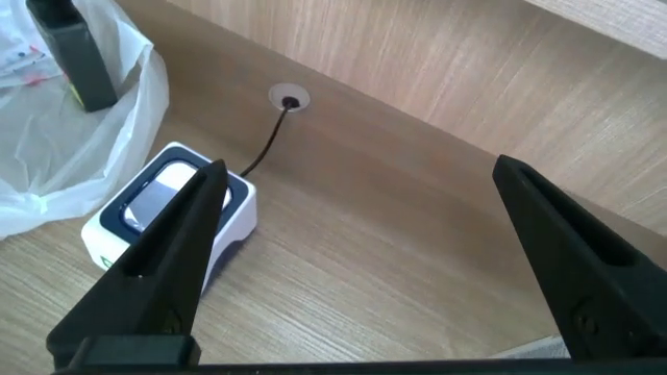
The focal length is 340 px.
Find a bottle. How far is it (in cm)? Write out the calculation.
Location: (60, 24)
Endpoints: (56, 60), (93, 40)
Size in the image = √((93 - 56)² + (60 - 40)²) = 42 px
Actual size ≈ 4.0 cm
Distance from the camera = focal length × actual size / size in the image = 340 × 4.0 / 42 = 32.4 cm
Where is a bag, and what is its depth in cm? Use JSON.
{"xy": [73, 151], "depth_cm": 34.9}
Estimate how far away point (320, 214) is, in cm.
37.2
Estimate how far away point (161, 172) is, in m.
0.29
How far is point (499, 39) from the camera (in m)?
0.39
